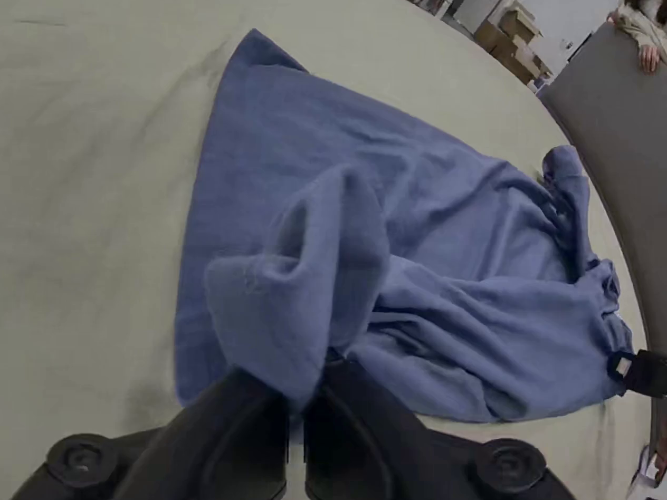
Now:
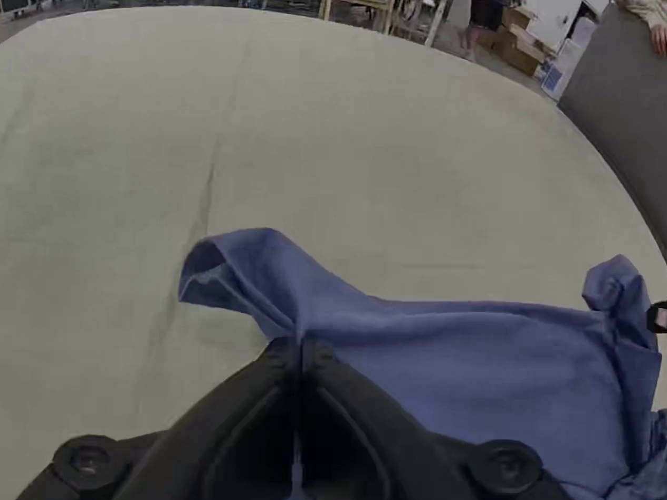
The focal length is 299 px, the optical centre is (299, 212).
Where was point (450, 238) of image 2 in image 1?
[432, 112]
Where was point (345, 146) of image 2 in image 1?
[353, 37]
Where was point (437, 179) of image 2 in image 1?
[424, 79]
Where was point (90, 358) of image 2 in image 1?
[119, 93]
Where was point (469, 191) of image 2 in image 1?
[450, 96]
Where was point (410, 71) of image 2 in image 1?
[411, 20]
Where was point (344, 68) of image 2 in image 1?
[356, 0]
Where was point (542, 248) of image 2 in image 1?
[508, 156]
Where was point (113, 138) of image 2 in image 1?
out of view
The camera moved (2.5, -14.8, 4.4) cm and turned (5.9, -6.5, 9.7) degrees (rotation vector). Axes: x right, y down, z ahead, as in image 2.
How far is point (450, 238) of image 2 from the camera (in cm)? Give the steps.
Same point in image 1: (432, 112)
Lens distortion: too large to triangulate
Depth ≈ 28.7 cm
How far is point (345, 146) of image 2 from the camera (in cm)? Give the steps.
Same point in image 1: (353, 37)
Lens distortion: too large to triangulate
Depth ≈ 35.4 cm
